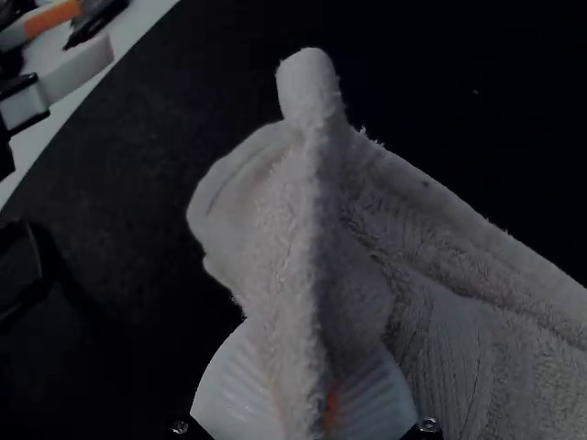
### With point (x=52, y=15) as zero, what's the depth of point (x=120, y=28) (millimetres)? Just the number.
247

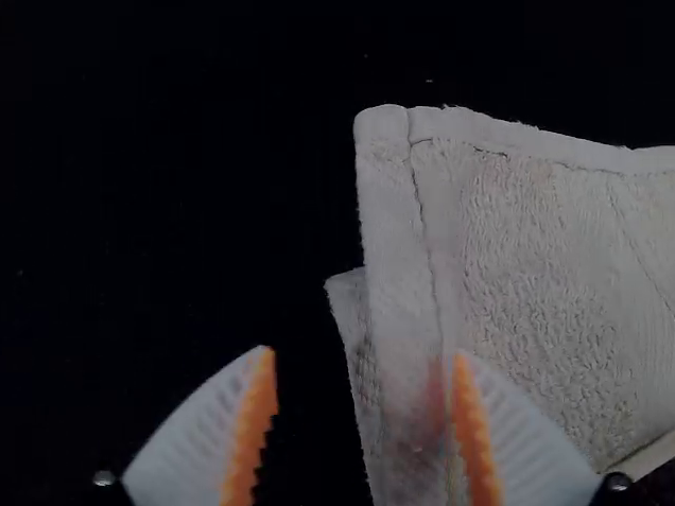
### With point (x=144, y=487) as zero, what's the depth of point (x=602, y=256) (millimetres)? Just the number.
85

